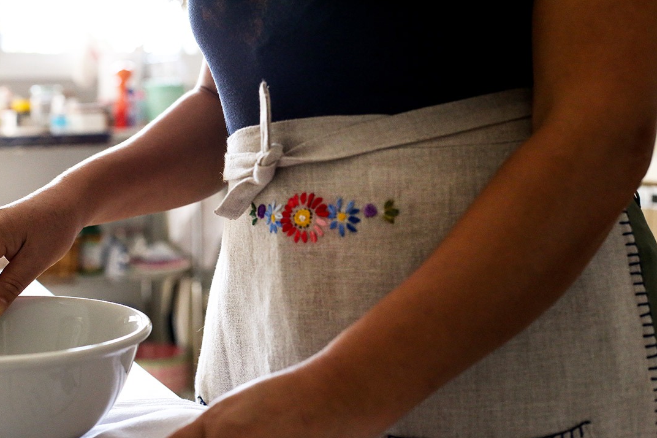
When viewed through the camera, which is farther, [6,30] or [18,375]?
[6,30]

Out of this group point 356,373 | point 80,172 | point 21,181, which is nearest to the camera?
point 356,373

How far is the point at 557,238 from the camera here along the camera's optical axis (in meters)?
0.42

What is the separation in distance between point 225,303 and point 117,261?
191 cm

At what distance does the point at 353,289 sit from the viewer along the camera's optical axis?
0.54m

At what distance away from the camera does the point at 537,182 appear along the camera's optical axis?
1.38ft

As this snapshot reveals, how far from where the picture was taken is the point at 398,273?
0.53 m

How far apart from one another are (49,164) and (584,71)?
7.95 ft

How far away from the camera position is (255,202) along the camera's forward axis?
599mm

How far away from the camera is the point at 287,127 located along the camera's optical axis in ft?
1.89

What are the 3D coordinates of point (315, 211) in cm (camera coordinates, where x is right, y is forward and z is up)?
(-1, 55, 1)

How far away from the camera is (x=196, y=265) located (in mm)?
2542

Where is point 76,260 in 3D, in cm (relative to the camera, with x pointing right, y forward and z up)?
(-84, 241, -14)

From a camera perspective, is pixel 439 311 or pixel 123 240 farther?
pixel 123 240

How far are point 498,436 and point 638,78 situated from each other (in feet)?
0.88

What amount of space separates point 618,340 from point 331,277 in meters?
0.22

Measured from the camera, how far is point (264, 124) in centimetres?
57

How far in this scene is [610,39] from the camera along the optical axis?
0.43 metres

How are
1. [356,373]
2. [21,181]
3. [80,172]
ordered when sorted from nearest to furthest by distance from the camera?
[356,373] → [80,172] → [21,181]

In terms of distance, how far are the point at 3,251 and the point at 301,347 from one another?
0.88 feet

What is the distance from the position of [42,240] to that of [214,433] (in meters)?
0.32

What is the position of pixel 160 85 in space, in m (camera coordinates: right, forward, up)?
(-0.56, 2.39, 0.44)

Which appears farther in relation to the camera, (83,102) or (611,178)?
(83,102)
